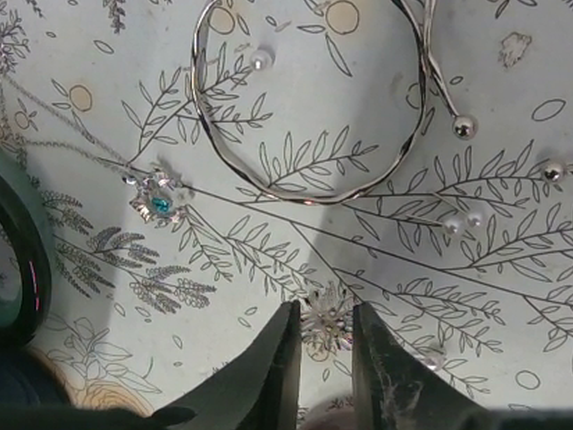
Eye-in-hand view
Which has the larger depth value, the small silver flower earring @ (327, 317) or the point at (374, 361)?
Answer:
For the small silver flower earring @ (327, 317) versus the point at (374, 361), the deeper object is the small silver flower earring @ (327, 317).
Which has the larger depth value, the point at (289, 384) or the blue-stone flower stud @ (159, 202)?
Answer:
For the point at (289, 384) versus the blue-stone flower stud @ (159, 202), the deeper object is the blue-stone flower stud @ (159, 202).
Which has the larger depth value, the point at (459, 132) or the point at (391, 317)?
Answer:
For the point at (459, 132) versus the point at (391, 317), the deeper object is the point at (391, 317).
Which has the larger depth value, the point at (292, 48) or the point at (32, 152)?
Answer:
For the point at (292, 48) versus the point at (32, 152), the deeper object is the point at (32, 152).
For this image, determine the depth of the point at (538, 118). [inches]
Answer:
In this image, the depth of the point at (538, 118) is roughly 4.8 inches.
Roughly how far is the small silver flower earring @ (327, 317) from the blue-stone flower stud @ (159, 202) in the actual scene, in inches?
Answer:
The distance from the small silver flower earring @ (327, 317) to the blue-stone flower stud @ (159, 202) is 2.5 inches.
